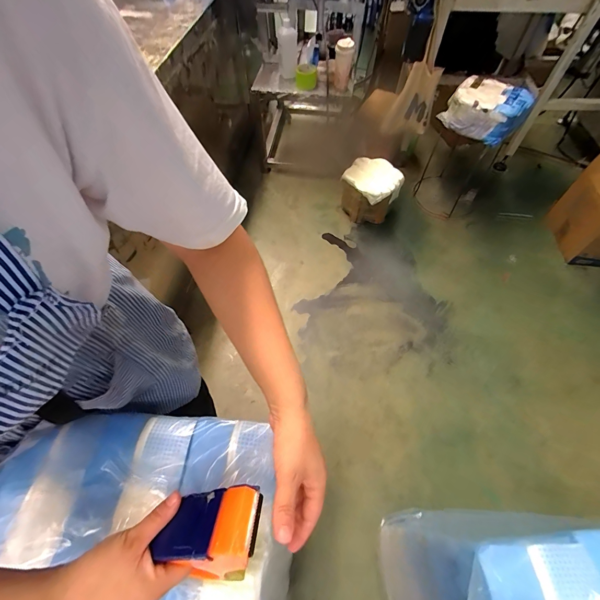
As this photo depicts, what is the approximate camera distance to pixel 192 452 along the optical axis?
1.491 feet

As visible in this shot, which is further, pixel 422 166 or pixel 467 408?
pixel 422 166

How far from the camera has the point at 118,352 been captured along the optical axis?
16.06 inches

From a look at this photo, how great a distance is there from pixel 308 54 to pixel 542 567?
1.93 metres

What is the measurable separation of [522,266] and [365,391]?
1.12 m

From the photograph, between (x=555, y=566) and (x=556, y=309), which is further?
(x=556, y=309)

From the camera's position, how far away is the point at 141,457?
1.453 feet

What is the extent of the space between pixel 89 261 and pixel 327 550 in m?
1.13

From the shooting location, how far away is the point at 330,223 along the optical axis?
5.654 ft

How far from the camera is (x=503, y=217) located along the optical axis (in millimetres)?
1743

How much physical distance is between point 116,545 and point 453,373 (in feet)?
4.04

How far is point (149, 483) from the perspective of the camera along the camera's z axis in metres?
0.42

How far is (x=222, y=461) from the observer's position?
1.461 ft

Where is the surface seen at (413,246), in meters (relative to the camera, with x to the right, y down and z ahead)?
(0.580, -0.272, 1.612)

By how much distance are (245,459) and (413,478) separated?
2.826ft

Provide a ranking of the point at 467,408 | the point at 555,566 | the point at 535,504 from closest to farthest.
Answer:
the point at 555,566, the point at 535,504, the point at 467,408

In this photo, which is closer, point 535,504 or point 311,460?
point 311,460

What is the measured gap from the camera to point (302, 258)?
5.289 ft

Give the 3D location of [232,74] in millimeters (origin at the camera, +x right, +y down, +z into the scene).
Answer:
(-390, -1299, 1811)

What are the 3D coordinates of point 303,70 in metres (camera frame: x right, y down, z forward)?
(0.019, -1.106, 1.517)

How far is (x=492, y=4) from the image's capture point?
138.8cm

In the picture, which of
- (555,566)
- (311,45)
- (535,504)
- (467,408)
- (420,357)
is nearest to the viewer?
(555,566)

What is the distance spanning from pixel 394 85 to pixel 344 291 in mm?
1315
